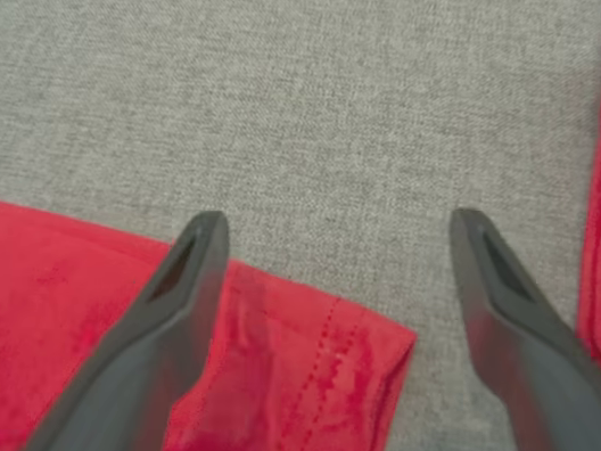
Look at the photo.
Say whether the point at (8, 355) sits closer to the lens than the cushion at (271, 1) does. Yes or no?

yes

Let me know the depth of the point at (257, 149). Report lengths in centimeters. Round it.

13

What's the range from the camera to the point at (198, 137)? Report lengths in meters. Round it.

0.14

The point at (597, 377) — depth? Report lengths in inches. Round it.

3

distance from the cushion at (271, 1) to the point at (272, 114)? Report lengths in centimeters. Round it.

4

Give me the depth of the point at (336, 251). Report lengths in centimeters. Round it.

12

